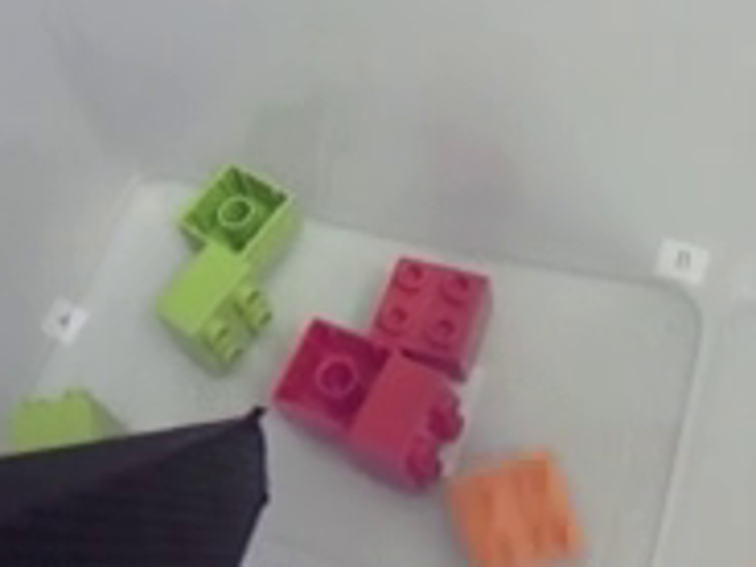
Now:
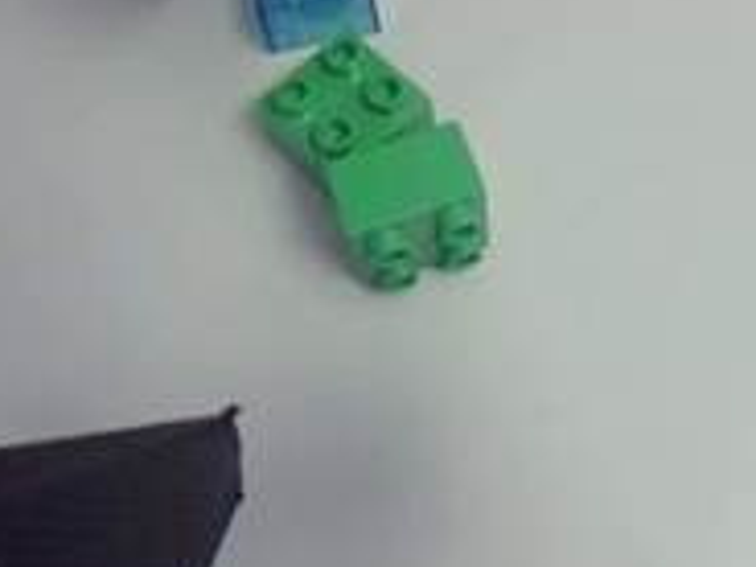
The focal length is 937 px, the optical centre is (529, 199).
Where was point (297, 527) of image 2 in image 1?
out of view
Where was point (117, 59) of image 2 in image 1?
out of view
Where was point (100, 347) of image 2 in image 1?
out of view
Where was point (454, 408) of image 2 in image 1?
out of view
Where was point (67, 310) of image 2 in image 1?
out of view
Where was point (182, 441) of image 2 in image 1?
on the gripper
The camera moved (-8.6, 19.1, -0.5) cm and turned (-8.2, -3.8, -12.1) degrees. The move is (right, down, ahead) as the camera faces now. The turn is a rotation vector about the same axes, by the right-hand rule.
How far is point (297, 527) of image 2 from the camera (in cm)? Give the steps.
Match in image 1: out of view, so can't triangulate
Depth ~ 19.7 cm
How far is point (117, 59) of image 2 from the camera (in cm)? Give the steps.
Match in image 1: out of view, so can't triangulate
Depth ~ 25.1 cm
